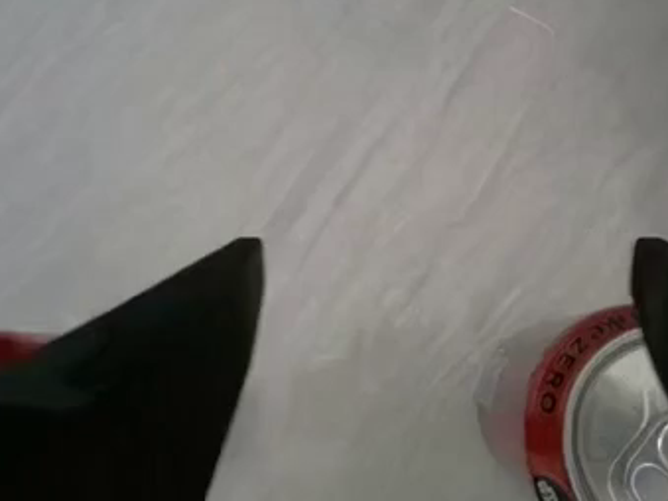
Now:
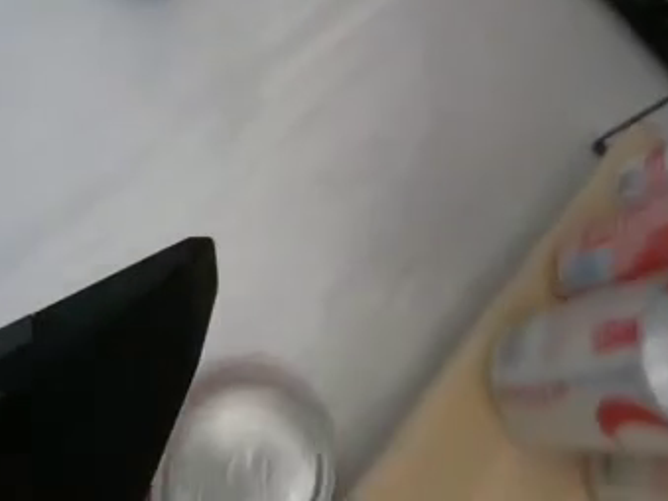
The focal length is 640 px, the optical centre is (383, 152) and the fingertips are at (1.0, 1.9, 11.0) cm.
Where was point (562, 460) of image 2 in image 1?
out of view
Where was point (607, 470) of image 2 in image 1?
out of view
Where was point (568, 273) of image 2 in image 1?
out of view
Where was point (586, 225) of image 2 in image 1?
out of view
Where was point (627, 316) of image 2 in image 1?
out of view
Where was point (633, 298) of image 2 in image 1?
out of view
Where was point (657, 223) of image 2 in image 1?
out of view
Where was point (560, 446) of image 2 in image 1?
out of view
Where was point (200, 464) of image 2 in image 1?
[611, 422]
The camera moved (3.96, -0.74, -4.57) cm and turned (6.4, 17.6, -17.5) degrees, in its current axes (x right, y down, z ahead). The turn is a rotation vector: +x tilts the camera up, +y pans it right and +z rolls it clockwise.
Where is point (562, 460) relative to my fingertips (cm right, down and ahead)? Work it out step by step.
In image 1: out of view, so can't triangulate
Depth by eye ≈ 30.8 cm
Right of the camera ≈ 8.7 cm
Down from the camera ≈ 15.0 cm
Offset = (right, down, depth) - fingertips = (8.7, 15.0, 30.8) - (1.0, 1.9, 11.0) = (7.7, 13.1, 19.8) cm
Between the fingers? no
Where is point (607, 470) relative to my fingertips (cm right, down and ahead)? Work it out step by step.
In image 1: out of view, so can't triangulate
Depth by eye ≈ 29.9 cm
Right of the camera ≈ 10.6 cm
Down from the camera ≈ 15.0 cm
Offset = (right, down, depth) - fingertips = (10.6, 15.0, 29.9) - (1.0, 1.9, 11.0) = (9.6, 13.1, 18.9) cm
Between the fingers? no
